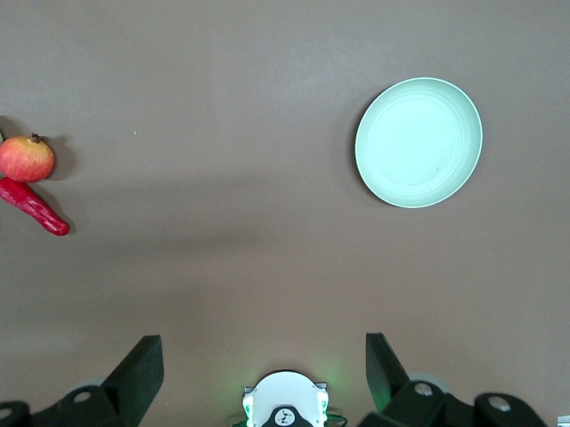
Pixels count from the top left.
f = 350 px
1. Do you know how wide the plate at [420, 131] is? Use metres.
0.22 metres
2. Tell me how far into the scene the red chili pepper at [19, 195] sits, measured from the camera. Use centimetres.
59 centimetres
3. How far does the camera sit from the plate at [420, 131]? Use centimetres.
61 centimetres
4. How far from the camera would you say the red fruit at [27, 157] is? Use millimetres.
565 millimetres
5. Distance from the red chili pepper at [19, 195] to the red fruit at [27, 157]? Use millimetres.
76 millimetres
